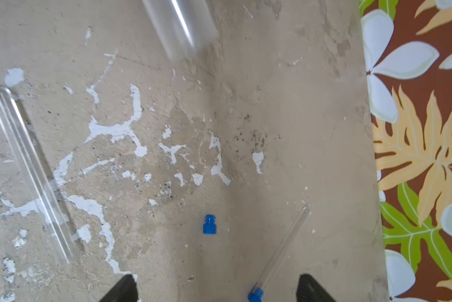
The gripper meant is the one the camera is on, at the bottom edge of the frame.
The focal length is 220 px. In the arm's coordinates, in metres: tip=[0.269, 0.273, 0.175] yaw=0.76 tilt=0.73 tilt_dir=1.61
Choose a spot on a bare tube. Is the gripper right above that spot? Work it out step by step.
Bare tube: pixel (31, 171)
Going straight down, the gripper lands at: (140, 221)
Gap right in the image ~ -0.095 m
Gap up in the image ~ 0.049 m
Image right, in the arm's axes = (cos(yaw), sin(yaw)) = (cos(0.76), sin(0.76)) = (0.725, 0.689)
Image up, in the arm's axes = (-sin(yaw), cos(yaw)) = (-0.689, 0.725)
Move = gap right * image right + gap up * image up = -0.095 * (0.725, 0.689) + 0.049 * (-0.689, 0.725) = (-0.103, -0.030) m
New position = tip + move = (0.269, 0.273) + (-0.103, -0.030) = (0.166, 0.243) m
Distance to move = sqrt((-0.103)**2 + (-0.030)**2) = 0.107 m
Lined up (within 0.02 m)? 0.107 >= 0.02, so no
